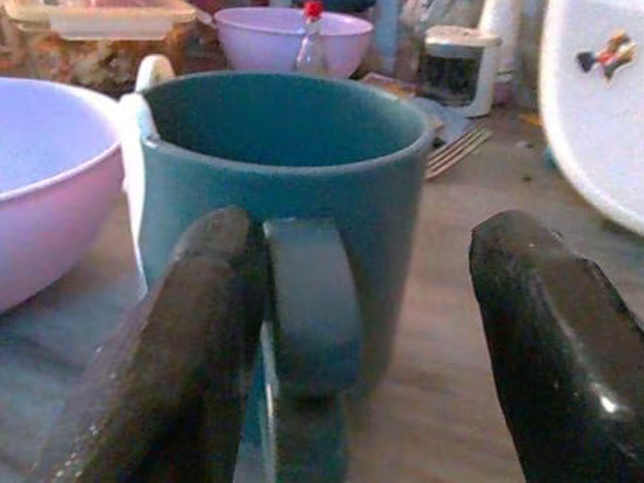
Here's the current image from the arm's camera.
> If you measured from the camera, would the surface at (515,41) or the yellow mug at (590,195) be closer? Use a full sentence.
This photo doesn't show any yellow mug.
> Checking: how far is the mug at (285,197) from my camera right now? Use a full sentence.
Along the camera's viewing axis, the mug at (285,197) is 105 millimeters out.
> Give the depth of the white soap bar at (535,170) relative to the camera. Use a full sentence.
I can't tell, because I don't see any white soap bar.
